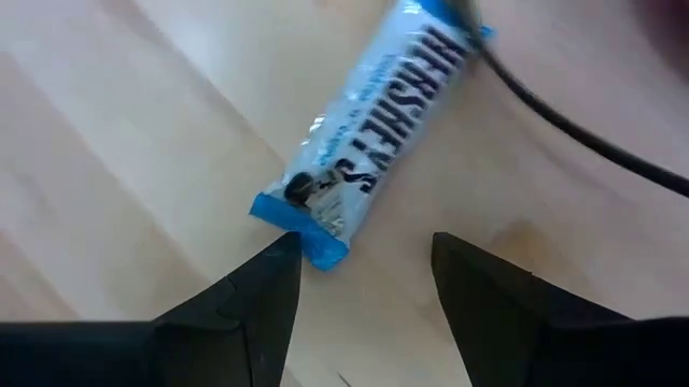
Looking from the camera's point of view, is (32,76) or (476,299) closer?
(476,299)

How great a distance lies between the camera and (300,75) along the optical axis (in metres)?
0.115

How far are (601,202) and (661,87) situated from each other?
0.039 m

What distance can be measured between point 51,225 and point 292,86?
9.8 centimetres

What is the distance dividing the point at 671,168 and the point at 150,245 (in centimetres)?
16.6

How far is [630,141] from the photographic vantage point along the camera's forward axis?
10.5 cm

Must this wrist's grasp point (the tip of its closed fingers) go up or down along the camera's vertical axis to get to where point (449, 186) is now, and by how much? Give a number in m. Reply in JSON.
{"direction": "up", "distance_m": 0.020}

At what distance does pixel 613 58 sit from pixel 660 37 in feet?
0.047

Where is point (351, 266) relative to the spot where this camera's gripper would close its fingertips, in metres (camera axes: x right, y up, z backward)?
(-0.008, -0.005, -0.002)

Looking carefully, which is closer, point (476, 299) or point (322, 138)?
point (476, 299)

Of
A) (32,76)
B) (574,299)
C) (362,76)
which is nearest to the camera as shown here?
(574,299)

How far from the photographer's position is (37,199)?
123mm

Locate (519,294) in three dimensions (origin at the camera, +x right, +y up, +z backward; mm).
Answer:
(35, -20, -68)

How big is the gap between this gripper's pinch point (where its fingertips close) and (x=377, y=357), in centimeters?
3.4

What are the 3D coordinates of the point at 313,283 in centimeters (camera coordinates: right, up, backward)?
(-0.9, -3.0, -11.2)

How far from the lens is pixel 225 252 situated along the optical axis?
0.378 ft

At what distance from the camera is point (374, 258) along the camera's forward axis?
0.363ft

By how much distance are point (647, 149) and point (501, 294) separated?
7.5cm

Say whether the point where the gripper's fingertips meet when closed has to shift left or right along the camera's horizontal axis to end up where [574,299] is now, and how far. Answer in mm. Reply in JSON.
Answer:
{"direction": "right", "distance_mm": 34}

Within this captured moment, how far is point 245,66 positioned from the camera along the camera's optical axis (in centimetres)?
11.7

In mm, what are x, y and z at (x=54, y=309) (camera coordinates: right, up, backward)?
(-100, -41, -120)

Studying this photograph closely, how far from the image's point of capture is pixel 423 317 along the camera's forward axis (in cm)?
10.9

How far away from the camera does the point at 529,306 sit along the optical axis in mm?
64

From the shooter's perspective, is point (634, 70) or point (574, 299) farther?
point (634, 70)

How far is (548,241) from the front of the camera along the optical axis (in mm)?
106

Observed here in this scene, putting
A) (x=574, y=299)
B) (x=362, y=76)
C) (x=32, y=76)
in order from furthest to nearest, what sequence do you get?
(x=32, y=76) → (x=362, y=76) → (x=574, y=299)

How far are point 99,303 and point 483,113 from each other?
143 millimetres
